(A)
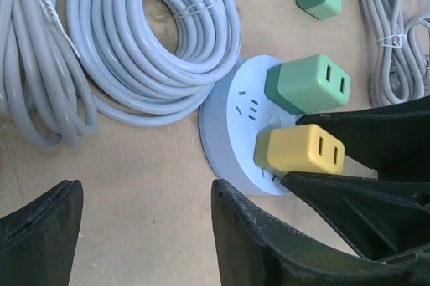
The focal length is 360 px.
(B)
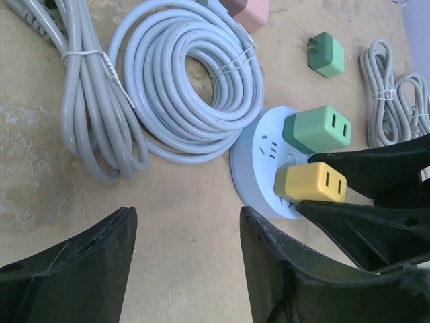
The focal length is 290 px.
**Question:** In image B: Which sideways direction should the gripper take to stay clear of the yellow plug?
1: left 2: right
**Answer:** 1

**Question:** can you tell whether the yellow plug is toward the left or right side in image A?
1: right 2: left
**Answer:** 1

